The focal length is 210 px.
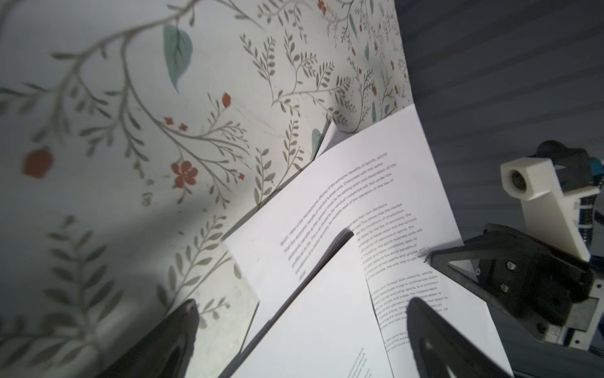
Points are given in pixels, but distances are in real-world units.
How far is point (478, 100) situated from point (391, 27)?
0.793ft

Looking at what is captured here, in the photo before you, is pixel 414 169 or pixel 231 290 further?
pixel 414 169

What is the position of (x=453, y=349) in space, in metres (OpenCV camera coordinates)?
(0.048, 0.047, 0.067)

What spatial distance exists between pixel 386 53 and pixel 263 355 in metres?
0.42

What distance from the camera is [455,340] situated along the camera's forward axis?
0.07 metres

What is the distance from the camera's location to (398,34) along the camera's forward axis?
0.43m

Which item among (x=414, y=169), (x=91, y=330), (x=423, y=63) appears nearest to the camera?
(x=91, y=330)

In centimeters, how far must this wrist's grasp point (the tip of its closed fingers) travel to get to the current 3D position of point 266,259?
5.3

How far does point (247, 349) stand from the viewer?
12.4 cm

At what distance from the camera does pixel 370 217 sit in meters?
0.23

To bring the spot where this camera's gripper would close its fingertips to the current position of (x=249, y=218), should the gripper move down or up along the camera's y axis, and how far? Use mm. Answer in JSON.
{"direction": "up", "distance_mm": 33}

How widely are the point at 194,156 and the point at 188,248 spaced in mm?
45

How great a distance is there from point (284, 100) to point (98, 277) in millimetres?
146

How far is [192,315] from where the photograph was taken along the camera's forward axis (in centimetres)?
9.0

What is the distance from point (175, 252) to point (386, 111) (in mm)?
333

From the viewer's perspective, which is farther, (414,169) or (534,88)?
(534,88)

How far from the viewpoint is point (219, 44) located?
0.429ft

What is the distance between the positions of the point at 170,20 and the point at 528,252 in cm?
30.9

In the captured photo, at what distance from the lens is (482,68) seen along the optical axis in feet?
1.42

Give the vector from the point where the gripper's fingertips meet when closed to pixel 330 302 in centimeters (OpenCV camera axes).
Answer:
(2.5, 4.0, 8.8)

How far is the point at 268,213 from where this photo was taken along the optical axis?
0.479 ft

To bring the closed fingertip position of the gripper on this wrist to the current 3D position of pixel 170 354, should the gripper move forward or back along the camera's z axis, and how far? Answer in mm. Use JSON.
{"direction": "back", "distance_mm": 19}

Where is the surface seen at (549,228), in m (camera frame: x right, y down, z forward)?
(0.223, 0.033, 0.191)

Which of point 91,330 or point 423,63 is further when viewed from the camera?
point 423,63

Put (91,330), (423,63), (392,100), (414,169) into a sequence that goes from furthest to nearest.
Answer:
(423,63), (392,100), (414,169), (91,330)

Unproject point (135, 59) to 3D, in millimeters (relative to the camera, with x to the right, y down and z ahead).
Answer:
(-77, -56, 98)

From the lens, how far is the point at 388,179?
217 millimetres
